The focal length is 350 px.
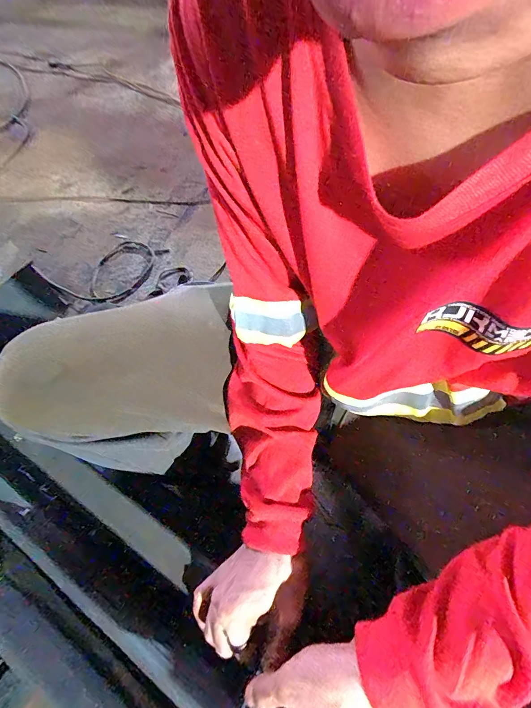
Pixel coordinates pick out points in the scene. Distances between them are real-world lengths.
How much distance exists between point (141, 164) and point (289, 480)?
1372 millimetres

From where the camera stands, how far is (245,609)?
28.8 cm

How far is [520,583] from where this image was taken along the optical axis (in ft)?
0.75

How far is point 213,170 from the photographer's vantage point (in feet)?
0.84

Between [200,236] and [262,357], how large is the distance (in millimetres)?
827

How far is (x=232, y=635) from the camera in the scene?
289mm

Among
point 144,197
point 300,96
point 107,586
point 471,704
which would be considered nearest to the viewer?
point 300,96

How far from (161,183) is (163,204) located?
0.09 meters

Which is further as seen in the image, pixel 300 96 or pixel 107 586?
pixel 107 586

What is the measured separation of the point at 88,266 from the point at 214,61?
96.3 centimetres

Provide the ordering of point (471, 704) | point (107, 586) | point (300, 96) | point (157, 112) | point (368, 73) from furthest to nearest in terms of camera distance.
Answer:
1. point (157, 112)
2. point (107, 586)
3. point (471, 704)
4. point (300, 96)
5. point (368, 73)

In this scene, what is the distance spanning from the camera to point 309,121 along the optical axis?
0.20m

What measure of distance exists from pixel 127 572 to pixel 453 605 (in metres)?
0.36

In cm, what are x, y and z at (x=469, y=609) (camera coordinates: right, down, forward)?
(13.4, 16.8, 23.3)

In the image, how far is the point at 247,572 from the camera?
11.87 inches

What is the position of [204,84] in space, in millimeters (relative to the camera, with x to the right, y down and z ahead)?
(-36, -158, 207)

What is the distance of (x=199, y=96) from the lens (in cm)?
21.3

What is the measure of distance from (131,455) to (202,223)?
2.860ft

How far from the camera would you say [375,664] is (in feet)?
0.76

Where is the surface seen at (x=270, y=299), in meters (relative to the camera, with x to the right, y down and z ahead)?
(0.005, -0.050, 0.324)

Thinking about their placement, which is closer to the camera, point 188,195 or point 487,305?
point 487,305

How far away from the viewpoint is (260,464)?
1.109 ft

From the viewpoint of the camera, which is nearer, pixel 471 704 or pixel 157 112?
pixel 471 704
